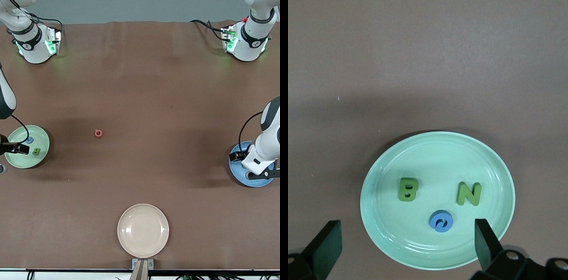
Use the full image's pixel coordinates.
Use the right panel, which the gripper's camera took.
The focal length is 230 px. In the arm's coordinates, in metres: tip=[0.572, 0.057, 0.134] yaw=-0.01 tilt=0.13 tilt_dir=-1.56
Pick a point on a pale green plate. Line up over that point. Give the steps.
Pale green plate: pixel (433, 155)
Spot straight below the gripper: (413, 161)
Offset right in the picture: about 0.027 m
Offset up in the picture: about 0.008 m
Picture right, in the arm's axes = (cos(yaw), sin(yaw)) = (cos(-0.01), sin(-0.01)) = (1.000, -0.010)
Picture up, in the arm's axes = (-sin(yaw), cos(yaw)) = (0.010, 1.000)
Move = offset right * picture right + offset up * picture up = 0.027 * (1.000, -0.010) + 0.008 * (0.010, 1.000) = (0.027, 0.008) m
Target = tip + move = (0.572, 0.057) + (0.027, 0.008) = (0.599, 0.065) m
Length of the move = sqrt(0.027^2 + 0.008^2) = 0.028 m
Lined up to begin with (within 0.02 m)? 0.028 >= 0.02, so no
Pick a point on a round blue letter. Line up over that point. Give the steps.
Round blue letter: pixel (441, 222)
Spot straight below the gripper: (413, 161)
Offset right in the picture: about 0.037 m
Offset up in the picture: about -0.087 m
Picture right, in the arm's axes = (cos(yaw), sin(yaw)) = (cos(-0.01), sin(-0.01)) = (1.000, -0.010)
Picture up, in the arm's axes = (-sin(yaw), cos(yaw)) = (0.010, 1.000)
Move = offset right * picture right + offset up * picture up = 0.037 * (1.000, -0.010) + (-0.087) * (0.010, 1.000) = (0.036, -0.087) m
Target = tip + move = (0.572, 0.057) + (0.036, -0.087) = (0.608, -0.030) m
Length of the move = sqrt(0.036^2 + (-0.087)^2) = 0.094 m
Lined up to begin with (within 0.02 m)? 0.094 >= 0.02, so no
